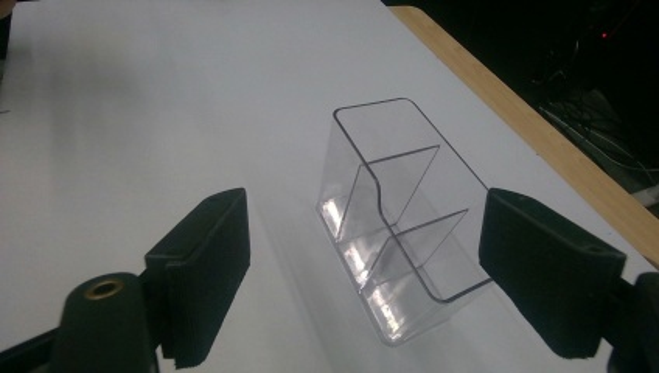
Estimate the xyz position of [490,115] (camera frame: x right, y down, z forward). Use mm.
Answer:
(201, -88, 421)

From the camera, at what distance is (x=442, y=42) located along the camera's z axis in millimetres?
566

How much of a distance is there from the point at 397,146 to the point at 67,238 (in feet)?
0.80

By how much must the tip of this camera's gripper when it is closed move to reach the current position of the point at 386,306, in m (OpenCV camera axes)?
(0.027, 0.069, 0.099)

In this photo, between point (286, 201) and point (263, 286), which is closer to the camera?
point (263, 286)

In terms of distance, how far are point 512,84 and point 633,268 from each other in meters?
1.61

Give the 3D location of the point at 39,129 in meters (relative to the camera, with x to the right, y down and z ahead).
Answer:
(-0.254, -0.050, 0.294)

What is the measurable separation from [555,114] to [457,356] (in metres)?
2.06

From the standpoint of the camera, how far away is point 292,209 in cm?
28.5

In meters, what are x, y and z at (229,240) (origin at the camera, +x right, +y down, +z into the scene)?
(-0.024, 0.013, 0.080)

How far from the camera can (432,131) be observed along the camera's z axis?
0.725 ft

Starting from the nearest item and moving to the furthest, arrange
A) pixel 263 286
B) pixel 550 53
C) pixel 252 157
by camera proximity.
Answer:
pixel 263 286 < pixel 252 157 < pixel 550 53

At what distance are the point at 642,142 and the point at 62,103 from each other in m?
2.22

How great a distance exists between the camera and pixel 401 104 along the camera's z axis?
233 mm

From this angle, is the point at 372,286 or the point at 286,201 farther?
the point at 286,201

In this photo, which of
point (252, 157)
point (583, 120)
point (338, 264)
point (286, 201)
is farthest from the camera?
point (583, 120)

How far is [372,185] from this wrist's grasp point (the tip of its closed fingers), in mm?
76

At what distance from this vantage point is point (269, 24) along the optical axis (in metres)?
0.48

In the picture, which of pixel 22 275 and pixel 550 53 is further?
pixel 550 53

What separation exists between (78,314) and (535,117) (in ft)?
1.76

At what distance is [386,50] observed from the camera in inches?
19.12

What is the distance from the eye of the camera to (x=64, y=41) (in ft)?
1.24

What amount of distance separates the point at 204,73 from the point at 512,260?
1.250 feet

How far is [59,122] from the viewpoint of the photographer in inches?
11.93

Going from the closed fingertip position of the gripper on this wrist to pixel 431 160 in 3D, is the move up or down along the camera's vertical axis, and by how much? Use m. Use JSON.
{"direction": "up", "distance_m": 0.024}

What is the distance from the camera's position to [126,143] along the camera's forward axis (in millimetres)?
300

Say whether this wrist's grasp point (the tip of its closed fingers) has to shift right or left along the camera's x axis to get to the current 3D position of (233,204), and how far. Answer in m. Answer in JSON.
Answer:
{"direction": "left", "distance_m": 0.032}
